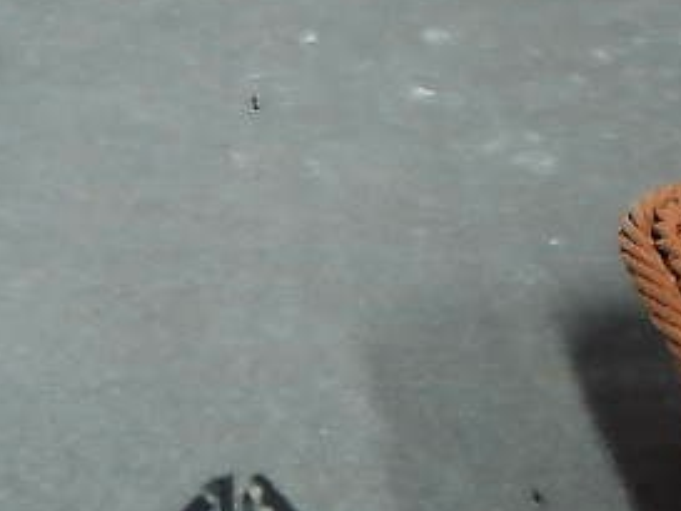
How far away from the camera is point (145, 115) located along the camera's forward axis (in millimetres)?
499

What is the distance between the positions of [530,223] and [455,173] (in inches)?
1.84

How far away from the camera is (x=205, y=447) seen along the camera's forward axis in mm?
316

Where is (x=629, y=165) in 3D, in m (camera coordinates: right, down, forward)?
(0.118, -0.037, 0.478)

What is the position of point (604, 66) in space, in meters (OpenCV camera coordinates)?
(0.127, -0.092, 0.568)

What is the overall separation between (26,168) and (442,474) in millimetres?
230

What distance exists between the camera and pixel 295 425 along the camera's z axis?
326 mm

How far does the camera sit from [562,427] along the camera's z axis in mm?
333

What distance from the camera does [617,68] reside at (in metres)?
0.566

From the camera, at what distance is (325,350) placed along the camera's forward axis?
0.358m

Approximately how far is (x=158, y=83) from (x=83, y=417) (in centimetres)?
24.6

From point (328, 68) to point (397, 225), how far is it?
154 mm

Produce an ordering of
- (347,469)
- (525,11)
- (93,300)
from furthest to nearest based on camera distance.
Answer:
(525,11), (93,300), (347,469)

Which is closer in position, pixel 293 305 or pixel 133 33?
pixel 293 305

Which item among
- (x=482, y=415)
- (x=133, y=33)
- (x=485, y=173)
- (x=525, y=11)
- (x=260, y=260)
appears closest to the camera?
(x=482, y=415)

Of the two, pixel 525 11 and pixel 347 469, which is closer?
pixel 347 469

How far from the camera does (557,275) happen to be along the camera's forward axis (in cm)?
40.3

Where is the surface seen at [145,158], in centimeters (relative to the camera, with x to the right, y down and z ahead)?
(-8.1, -4.1, 46.6)

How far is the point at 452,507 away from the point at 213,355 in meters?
0.093

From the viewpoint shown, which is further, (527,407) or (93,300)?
(93,300)

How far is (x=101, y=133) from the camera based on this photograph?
1.583ft

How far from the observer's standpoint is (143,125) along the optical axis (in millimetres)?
491

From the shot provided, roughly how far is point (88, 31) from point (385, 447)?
1.141ft
